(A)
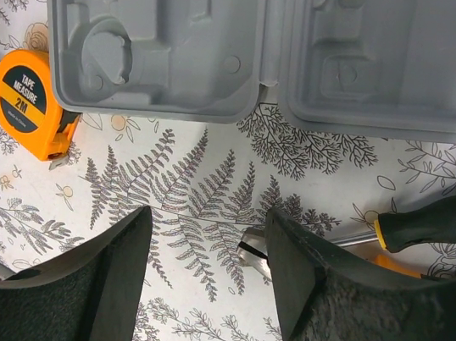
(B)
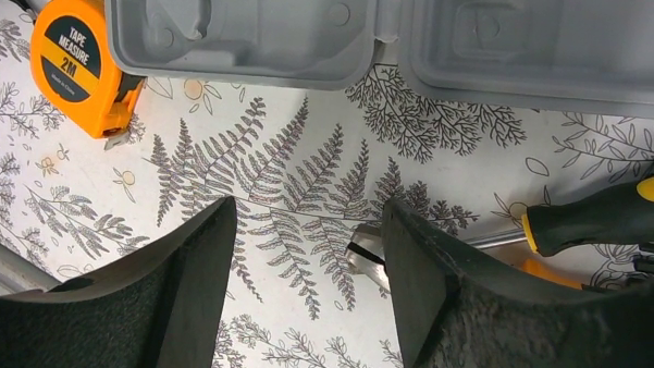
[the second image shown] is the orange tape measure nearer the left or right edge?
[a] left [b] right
[a]
